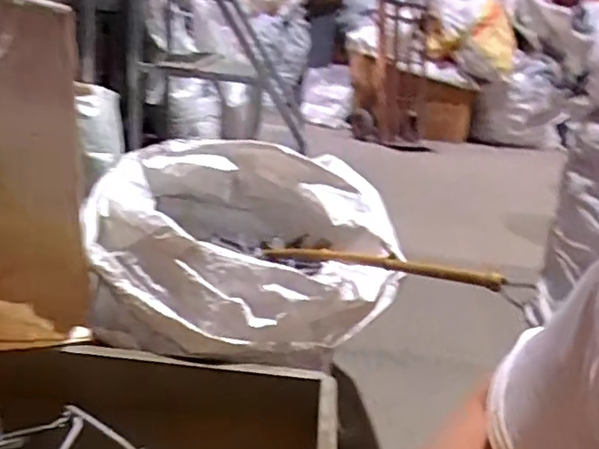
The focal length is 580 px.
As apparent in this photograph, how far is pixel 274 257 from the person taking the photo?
44.51 inches

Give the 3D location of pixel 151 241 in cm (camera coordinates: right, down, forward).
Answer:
(-21.4, 2.4, 84.3)

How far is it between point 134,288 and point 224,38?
6.029ft

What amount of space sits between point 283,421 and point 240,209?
50.7 centimetres

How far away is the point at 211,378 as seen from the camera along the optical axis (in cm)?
84.8

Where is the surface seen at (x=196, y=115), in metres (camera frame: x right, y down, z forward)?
(-0.467, -0.494, 2.627)

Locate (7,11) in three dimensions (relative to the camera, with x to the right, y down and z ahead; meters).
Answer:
(-0.331, -0.242, 0.665)

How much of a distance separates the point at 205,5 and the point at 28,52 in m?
1.909

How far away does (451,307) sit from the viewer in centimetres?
134.3

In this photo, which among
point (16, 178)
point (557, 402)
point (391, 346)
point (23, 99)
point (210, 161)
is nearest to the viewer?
point (557, 402)

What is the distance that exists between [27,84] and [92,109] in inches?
36.41

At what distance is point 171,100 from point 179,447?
1847mm

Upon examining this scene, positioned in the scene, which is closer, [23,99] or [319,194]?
[23,99]

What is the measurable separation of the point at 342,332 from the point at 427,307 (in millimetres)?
480

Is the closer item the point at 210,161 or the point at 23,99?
the point at 23,99

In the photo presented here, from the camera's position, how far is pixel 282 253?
1.115 metres

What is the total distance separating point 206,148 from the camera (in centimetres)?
112.2

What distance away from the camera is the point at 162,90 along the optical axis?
8.287ft

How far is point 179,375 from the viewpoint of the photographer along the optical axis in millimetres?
848

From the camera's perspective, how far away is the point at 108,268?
869 millimetres

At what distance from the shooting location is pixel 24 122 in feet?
2.573

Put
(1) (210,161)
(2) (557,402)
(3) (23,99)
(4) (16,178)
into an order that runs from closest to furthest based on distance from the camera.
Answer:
(2) (557,402)
(3) (23,99)
(4) (16,178)
(1) (210,161)

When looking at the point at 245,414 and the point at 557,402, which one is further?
the point at 245,414
